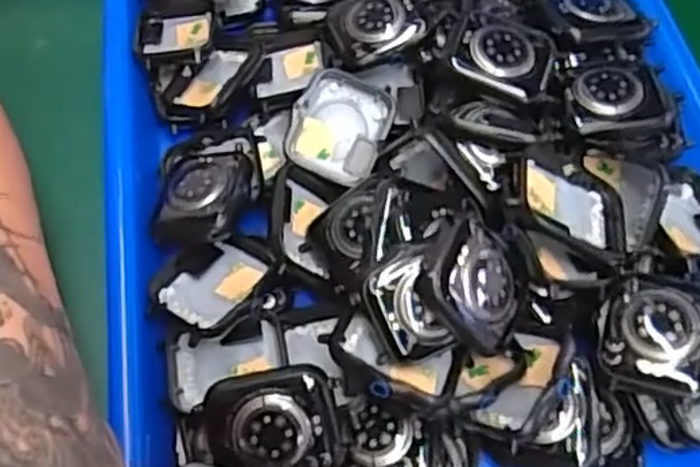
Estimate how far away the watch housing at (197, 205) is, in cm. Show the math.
Edges: (158, 199), (252, 199)
True span: about 3.7 cm
Span in the image = 252 - 158 = 94 px
Focal length: about 790 px
Distance from the camera = focal length * true span / span in the image = 790 * 3.7 / 94 = 31.1 cm
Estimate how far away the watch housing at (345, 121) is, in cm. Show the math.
Edges: (361, 80), (315, 177)
True span: about 4.4 cm
Span in the image = sqrt((361 - 315)^2 + (177 - 80)^2) = 107 px
Distance from the camera = focal length * true span / span in the image = 790 * 4.4 / 107 = 32.5 cm
